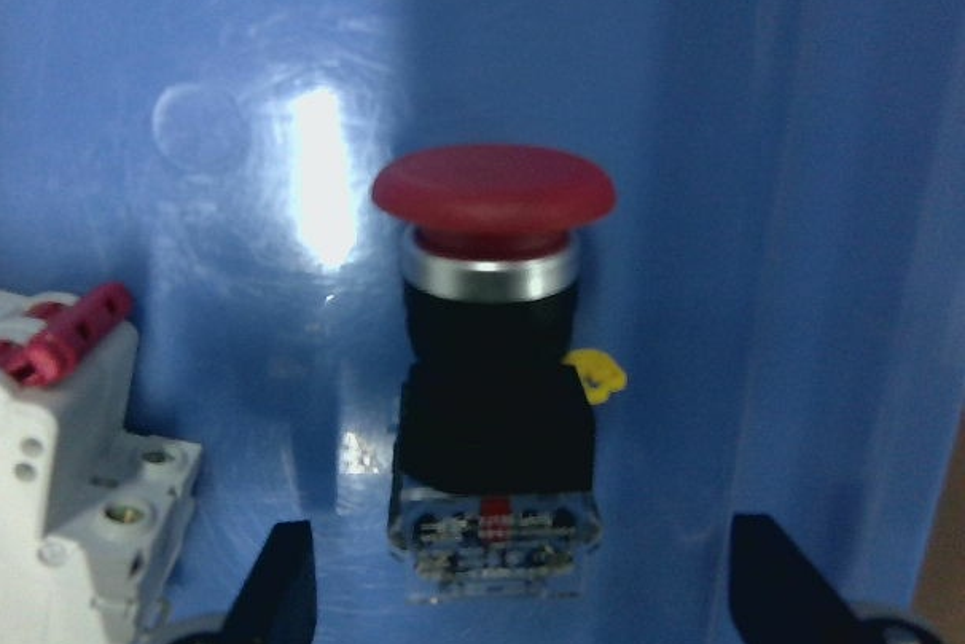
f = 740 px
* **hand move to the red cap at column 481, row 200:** left by 0.009m, up by 0.074m, back by 0.043m
